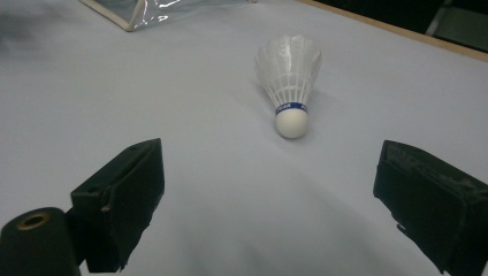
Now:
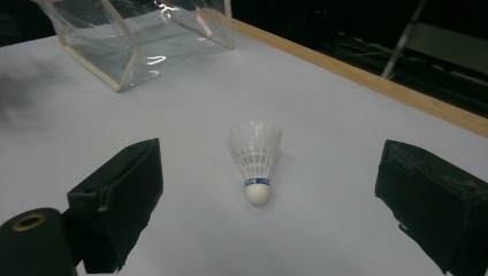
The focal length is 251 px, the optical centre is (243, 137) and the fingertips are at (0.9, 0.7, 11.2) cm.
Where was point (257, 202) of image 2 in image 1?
[291, 132]
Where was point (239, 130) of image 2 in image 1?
[270, 47]
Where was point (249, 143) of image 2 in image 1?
[282, 61]
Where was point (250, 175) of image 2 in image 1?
[283, 101]
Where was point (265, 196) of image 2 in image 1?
[302, 123]
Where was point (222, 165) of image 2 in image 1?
[246, 99]
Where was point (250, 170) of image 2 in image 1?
[283, 95]
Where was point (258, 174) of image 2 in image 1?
[294, 98]
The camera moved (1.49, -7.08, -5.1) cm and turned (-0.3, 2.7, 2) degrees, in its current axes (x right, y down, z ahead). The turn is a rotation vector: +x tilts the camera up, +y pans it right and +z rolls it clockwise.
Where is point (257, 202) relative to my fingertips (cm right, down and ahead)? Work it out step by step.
Match in image 1: (291, 132)
Lens distortion: small
Without the rotation = (291, 132) rotated by (0.3, -2.7, -2) degrees = (279, 129)
Parallax in y = 129 - 202 = -73 px
Pixels from centre = 129 - 137 = -8 px
Depth = (focal length × move down - pixels from centre × move ahead) / parallax = (251 × (-7.08) - (-8) × (-5.1)) / (-73) = (-1777.08 - 40.8) / (-73) = -1817.88 / (-73) = 24.9 cm
Right of the camera = (x - centre x) × depth / focal length = (257 - 243) × 24.9 / 251 = 1.4 cm
Down from the camera = (y - centre y) × depth / focal length = (202 - 137) × 24.9 / 251 = 6.4 cm
Offset = (right, down, depth) - fingertips = (1.4, 6.4, 24.9) - (0.9, 0.7, 11.2) = (0.5, 5.7, 13.7) cm
If I closed now, would that point be between the fingertips? no
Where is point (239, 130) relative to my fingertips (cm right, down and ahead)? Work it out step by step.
Match in image 1: (270, 47)
Lens distortion: small
Without the rotation = (270, 47) rotated by (0.3, -2.7, -2) degrees = (255, 45)
Parallax in y = 45 - 130 = -85 px
Pixels from centre = 45 - 137 = -92 px
Depth = (focal length × move down - pixels from centre × move ahead) / parallax = (251 × (-7.08) - (-92) × (-5.1)) / (-85) = (-1777.08 - 469.2) / (-85) = -2246.28 / (-85) = 26.4 cm
Right of the camera = (x - centre x) × depth / focal length = (239 - 243) × 26.4 / 251 = -0.4 cm
Down from the camera = (y - centre y) × depth / focal length = (130 - 137) × 26.4 / 251 = -0.7 cm
Offset = (right, down, depth) - fingertips = (-0.4, -0.7, 26.4) - (0.9, 0.7, 11.2) = (-1.3, -1.4, 15.2) cm
If I closed now, would that point be between the fingertips? no
